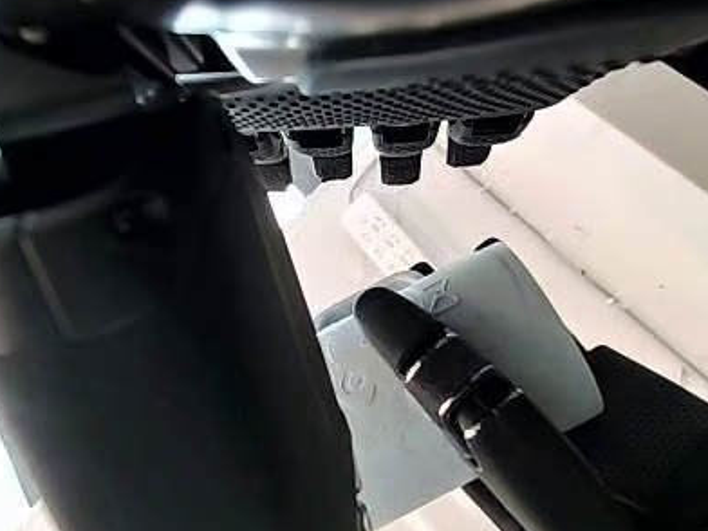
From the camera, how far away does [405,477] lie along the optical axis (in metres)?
0.175

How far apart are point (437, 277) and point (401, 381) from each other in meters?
0.039

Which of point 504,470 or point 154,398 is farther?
point 504,470

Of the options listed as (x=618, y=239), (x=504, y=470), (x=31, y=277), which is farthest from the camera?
(x=618, y=239)

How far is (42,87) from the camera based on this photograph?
49 mm

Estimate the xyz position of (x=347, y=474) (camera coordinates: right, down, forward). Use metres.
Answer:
(-0.001, 0.029, 0.073)

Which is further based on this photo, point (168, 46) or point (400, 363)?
point (400, 363)

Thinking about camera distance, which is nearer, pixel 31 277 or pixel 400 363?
pixel 31 277

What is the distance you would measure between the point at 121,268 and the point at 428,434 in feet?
0.474

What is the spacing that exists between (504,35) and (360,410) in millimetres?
147

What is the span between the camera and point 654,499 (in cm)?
16.4

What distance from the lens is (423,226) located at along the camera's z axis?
948 millimetres

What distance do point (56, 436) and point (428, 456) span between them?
0.143 m

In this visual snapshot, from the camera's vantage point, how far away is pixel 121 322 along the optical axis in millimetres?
48

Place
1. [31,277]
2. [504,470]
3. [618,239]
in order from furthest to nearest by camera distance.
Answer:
[618,239] → [504,470] → [31,277]

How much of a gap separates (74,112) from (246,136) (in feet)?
0.188

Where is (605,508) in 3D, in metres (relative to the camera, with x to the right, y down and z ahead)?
(0.072, 0.070, 0.154)

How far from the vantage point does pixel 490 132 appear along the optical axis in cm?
12.2

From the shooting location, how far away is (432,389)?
15.9 centimetres

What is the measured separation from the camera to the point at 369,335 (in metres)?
0.173

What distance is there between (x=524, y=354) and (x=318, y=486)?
12.9cm

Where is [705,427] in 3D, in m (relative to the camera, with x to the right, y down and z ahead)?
(0.113, 0.052, 0.175)

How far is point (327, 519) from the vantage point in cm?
6.5
